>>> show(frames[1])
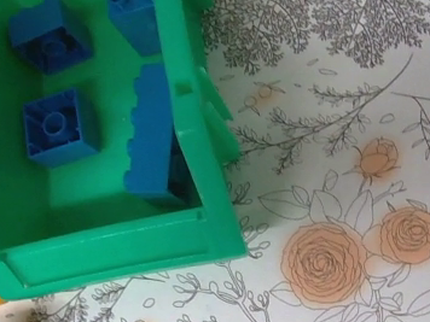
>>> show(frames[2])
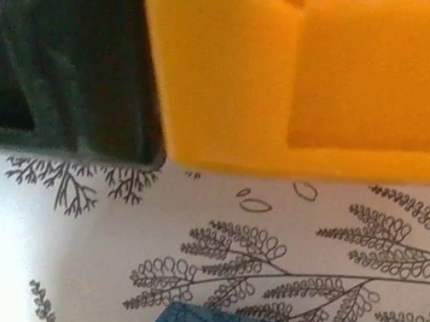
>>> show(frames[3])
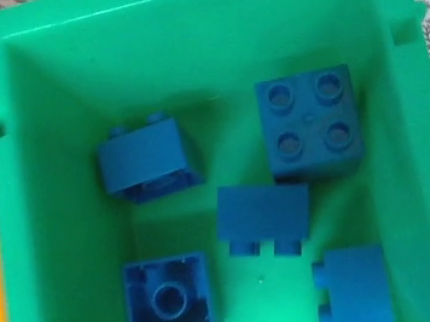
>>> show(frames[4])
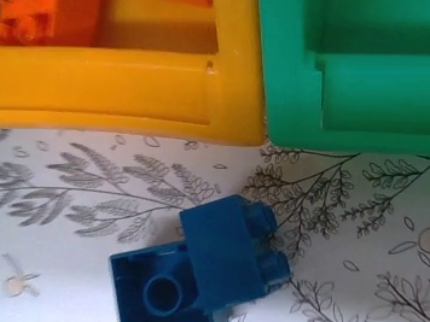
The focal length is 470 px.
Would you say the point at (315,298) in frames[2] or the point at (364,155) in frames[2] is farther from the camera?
Checking the point at (315,298) in frames[2] against the point at (364,155) in frames[2], the farther from the camera turns out to be the point at (315,298) in frames[2].
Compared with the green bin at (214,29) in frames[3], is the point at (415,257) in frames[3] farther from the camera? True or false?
false
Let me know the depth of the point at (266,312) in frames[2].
Relative to the camera, the point at (266,312) in frames[2] sits at a depth of 92 mm.
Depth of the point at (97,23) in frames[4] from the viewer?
Seen from the camera, the point at (97,23) in frames[4] lies at a depth of 185 mm.
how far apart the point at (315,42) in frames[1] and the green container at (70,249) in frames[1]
A straight line from the point at (315,42) in frames[1] to the green container at (70,249) in frames[1] would be 158 mm long.
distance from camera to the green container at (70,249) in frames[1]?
The green container at (70,249) in frames[1] appears at a camera distance of 205 mm.
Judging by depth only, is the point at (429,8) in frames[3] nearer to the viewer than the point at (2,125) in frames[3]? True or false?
false
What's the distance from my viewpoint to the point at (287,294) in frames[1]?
The distance from the camera to the point at (287,294) in frames[1] is 216 mm.
